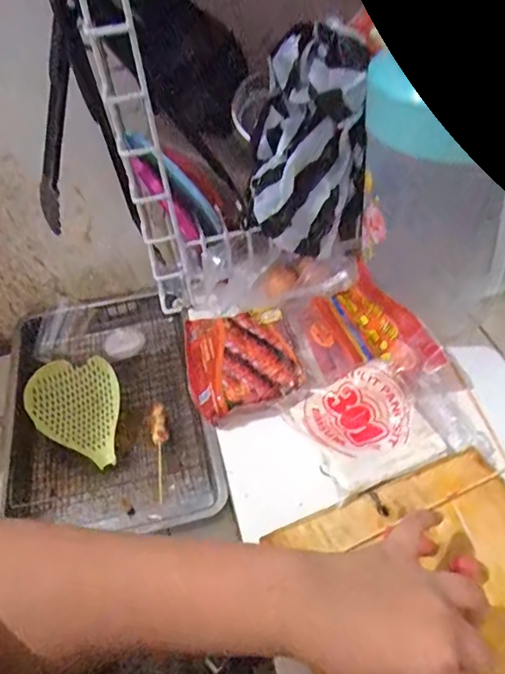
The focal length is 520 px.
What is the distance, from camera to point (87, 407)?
76.8cm

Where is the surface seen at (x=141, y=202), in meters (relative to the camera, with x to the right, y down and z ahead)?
(-0.111, -0.135, 0.521)

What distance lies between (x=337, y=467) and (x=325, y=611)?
0.143 m

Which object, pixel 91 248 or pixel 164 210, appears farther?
pixel 91 248

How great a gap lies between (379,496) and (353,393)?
90 mm

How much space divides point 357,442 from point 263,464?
0.298 m

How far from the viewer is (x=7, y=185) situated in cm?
74.3

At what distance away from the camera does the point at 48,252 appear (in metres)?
0.829

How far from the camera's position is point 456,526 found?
1.262ft

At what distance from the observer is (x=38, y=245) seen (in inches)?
31.93

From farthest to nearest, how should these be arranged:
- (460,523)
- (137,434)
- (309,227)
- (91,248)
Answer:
(91,248), (137,434), (309,227), (460,523)

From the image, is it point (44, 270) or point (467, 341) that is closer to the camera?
point (467, 341)

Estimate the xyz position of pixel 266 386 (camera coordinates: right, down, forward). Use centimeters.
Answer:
(1.3, 4.7, 49.5)

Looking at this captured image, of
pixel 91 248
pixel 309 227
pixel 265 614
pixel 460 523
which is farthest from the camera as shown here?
pixel 91 248

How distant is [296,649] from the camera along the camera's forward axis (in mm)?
282

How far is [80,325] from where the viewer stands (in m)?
0.892

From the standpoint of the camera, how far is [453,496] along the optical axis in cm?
40.2

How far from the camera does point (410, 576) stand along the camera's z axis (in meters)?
0.297

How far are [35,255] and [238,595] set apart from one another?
0.690 meters

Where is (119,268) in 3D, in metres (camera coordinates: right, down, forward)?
(-0.226, -0.116, 0.882)

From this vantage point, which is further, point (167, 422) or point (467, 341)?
point (167, 422)

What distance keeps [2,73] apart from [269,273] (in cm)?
44.6

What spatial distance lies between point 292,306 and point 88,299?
0.465 m
